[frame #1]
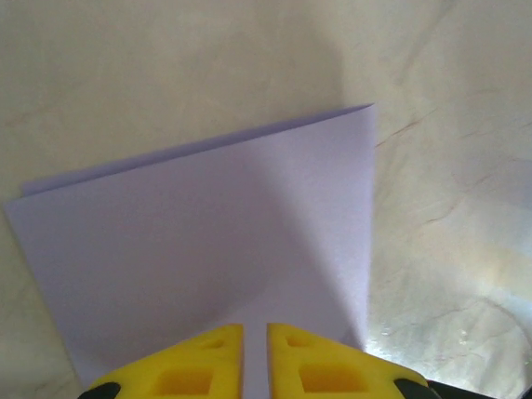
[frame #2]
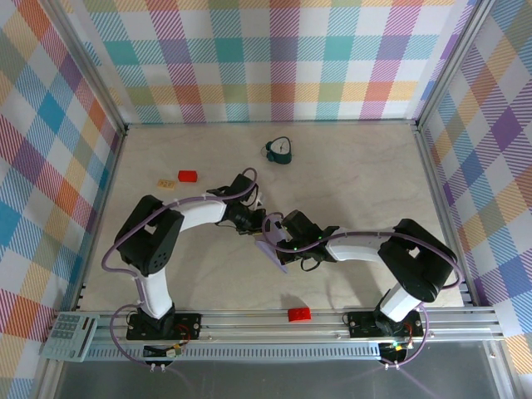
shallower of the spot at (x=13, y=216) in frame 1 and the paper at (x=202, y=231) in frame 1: The spot at (x=13, y=216) in frame 1.
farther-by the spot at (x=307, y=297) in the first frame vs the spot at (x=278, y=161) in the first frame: 0.022 meters.
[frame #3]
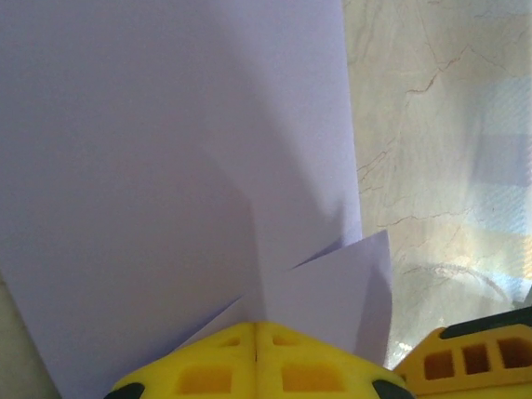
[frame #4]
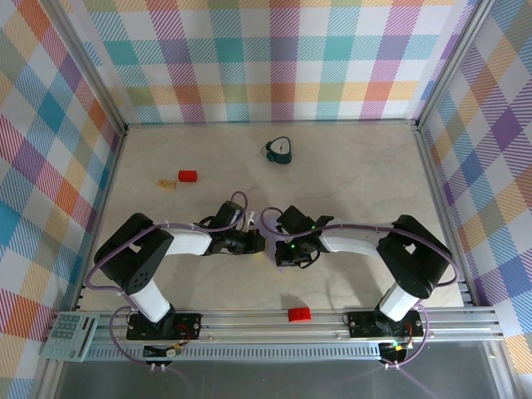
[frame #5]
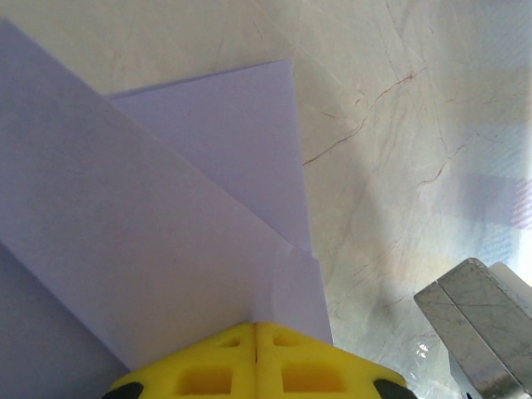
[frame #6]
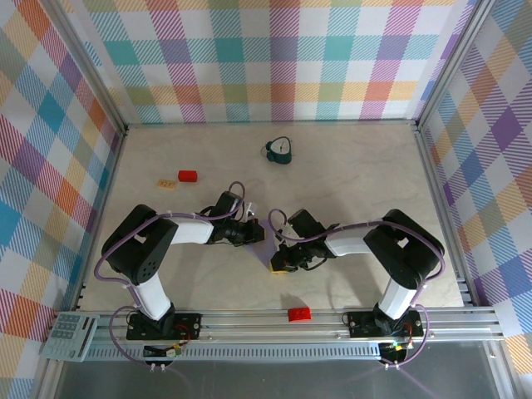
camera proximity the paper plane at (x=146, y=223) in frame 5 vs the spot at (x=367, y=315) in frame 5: The paper plane at (x=146, y=223) in frame 5.
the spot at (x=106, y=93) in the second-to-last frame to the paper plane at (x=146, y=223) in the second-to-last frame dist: 0.024 meters.
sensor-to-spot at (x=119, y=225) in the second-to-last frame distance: 0.064 meters.
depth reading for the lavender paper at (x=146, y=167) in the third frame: 0.071 meters.
